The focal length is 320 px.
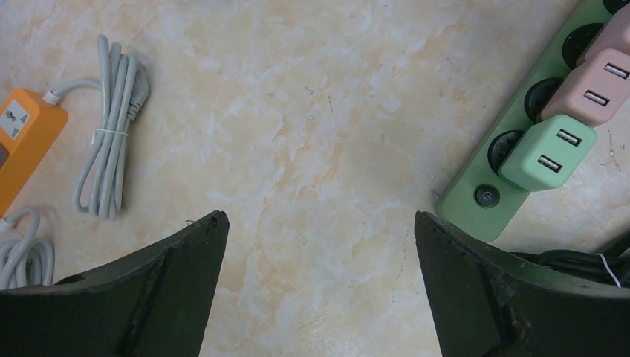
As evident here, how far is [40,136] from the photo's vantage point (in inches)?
13.83

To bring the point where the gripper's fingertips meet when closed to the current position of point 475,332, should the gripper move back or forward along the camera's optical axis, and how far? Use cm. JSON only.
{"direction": "back", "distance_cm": 5.7}

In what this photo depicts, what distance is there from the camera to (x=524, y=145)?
0.197 metres

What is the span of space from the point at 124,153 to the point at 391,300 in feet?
0.959

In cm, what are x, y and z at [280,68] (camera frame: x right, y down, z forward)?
(-3.8, -10.6, 30.7)

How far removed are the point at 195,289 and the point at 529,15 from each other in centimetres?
31.2

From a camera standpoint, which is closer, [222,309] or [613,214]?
[613,214]

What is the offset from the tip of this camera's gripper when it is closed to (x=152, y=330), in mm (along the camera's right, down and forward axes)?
(-44, 20, -66)

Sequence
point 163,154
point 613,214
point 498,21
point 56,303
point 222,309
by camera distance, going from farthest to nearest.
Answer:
point 163,154, point 222,309, point 498,21, point 613,214, point 56,303

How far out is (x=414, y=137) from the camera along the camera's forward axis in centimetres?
27.4

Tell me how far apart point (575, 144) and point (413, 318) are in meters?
0.172

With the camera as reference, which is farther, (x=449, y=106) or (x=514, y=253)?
(x=449, y=106)

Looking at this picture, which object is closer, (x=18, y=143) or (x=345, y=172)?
(x=345, y=172)

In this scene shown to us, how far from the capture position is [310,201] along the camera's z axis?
29.1 cm

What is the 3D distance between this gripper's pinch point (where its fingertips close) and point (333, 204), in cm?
13.7

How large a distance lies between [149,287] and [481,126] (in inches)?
10.30

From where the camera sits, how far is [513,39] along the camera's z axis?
261 millimetres

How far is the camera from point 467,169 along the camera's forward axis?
236 mm

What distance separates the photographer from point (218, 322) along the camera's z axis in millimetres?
304

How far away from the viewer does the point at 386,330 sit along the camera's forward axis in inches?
10.54

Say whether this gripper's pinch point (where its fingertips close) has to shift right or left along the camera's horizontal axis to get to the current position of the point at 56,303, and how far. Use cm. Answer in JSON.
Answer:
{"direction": "left", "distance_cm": 4.4}

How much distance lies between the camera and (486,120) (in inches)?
10.29

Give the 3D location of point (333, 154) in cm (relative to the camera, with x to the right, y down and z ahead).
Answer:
(1.2, -2.2, 28.9)

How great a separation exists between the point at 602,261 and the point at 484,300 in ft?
0.646

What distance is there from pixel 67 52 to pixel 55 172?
5.59 inches

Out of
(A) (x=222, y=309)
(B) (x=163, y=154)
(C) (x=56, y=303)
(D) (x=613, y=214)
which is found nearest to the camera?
(C) (x=56, y=303)

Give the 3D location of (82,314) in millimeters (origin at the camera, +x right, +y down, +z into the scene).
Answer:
(-44, 25, 58)
